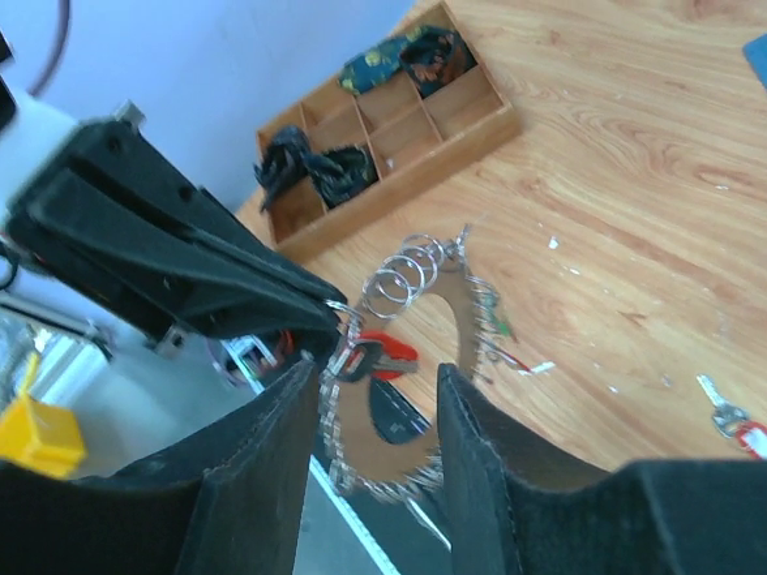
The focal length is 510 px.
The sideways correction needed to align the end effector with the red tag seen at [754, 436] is twenty-eight centimetres right.
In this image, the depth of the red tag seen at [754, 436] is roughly thirty-eight centimetres.
